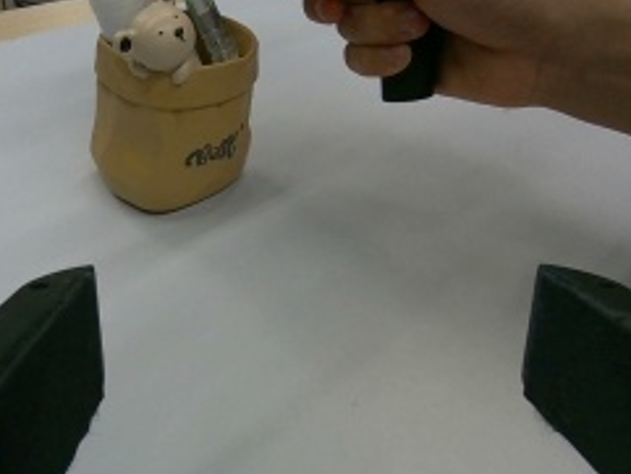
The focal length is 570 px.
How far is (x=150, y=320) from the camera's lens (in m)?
0.24

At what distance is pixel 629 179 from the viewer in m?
0.40

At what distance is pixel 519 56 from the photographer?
24.9cm

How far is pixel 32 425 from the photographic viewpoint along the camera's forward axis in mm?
69

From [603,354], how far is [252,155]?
0.28 m

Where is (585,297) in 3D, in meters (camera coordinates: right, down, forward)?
(0.040, 0.009, 0.089)

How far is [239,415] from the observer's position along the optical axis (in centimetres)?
21.2

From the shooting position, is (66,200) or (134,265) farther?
(66,200)

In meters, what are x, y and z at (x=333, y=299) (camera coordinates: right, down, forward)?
(0.008, 0.030, 0.267)

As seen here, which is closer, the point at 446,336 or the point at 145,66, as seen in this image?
the point at 145,66

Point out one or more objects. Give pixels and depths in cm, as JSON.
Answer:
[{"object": "small tan pouch-shaped pen holder", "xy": [174, 111], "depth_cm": 25.4}]

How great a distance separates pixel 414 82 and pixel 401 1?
0.115 ft

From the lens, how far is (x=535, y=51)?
24.4 centimetres

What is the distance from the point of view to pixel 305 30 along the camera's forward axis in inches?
19.89

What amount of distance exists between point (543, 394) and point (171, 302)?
181mm

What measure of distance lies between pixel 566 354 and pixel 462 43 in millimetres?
195

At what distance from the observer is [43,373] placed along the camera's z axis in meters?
0.07

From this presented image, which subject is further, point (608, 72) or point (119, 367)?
point (608, 72)
